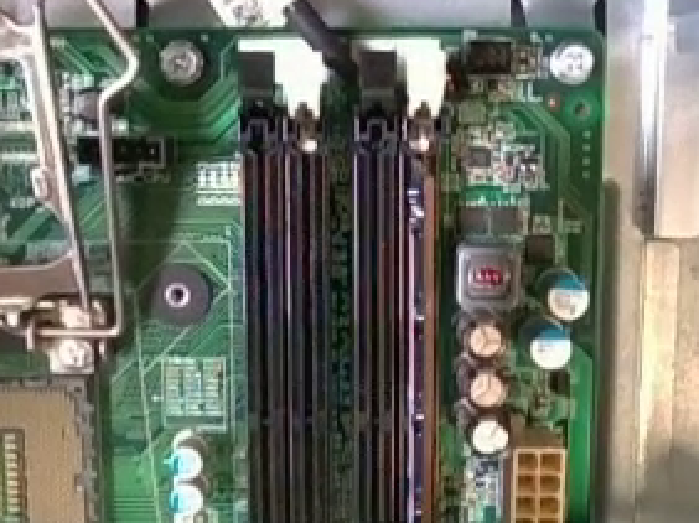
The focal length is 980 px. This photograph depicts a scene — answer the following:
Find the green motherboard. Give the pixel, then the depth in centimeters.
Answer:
(179, 390), 18.9 centimeters

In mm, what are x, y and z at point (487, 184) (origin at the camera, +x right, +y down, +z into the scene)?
(26, -14, 183)

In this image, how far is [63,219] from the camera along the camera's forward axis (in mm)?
170

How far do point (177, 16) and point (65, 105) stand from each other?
0.091 feet

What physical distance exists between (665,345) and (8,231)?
0.435ft

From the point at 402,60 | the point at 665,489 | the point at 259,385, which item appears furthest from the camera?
the point at 665,489

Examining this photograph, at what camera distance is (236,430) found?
0.623 feet

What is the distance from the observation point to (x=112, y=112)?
0.582ft

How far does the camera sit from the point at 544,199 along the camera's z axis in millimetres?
184

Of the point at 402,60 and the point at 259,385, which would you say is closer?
the point at 402,60

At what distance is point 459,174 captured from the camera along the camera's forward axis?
182mm

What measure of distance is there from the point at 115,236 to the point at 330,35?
0.053 meters

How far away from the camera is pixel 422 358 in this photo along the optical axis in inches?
6.87

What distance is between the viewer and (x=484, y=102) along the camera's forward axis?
0.181 meters

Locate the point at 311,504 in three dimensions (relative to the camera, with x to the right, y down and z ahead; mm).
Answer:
(-7, 46, 187)

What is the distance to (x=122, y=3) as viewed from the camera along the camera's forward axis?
7.37 inches

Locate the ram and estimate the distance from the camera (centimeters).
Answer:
(422, 390), 17.6 centimeters

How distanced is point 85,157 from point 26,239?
0.022 m

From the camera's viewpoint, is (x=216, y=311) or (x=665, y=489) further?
(x=665, y=489)
